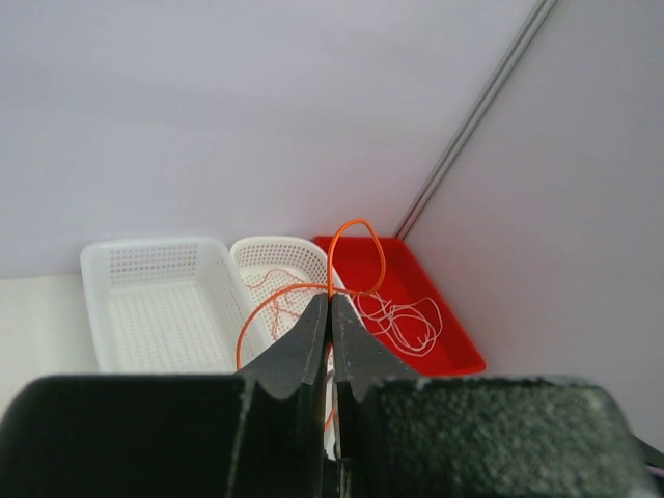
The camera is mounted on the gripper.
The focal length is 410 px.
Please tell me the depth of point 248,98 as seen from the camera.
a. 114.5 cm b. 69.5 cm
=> b. 69.5 cm
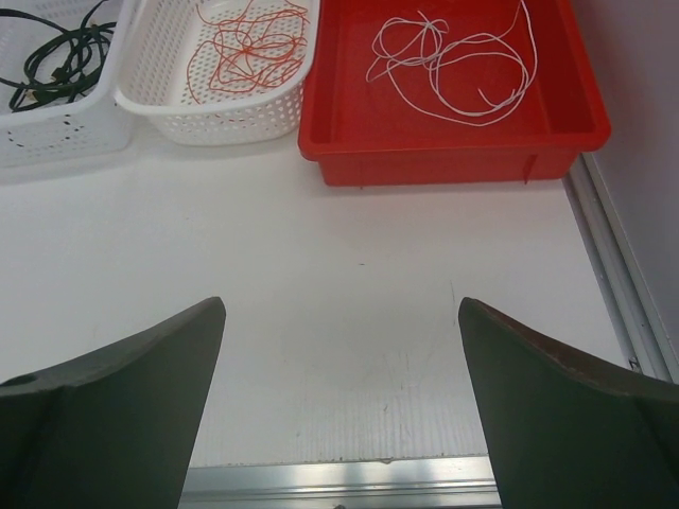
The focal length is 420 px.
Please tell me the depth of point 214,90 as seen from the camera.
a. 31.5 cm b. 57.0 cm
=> b. 57.0 cm
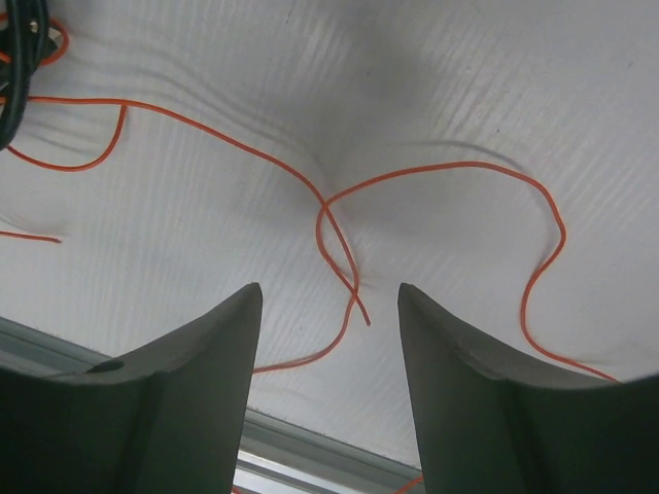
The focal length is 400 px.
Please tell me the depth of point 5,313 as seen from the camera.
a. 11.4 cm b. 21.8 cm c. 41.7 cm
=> b. 21.8 cm
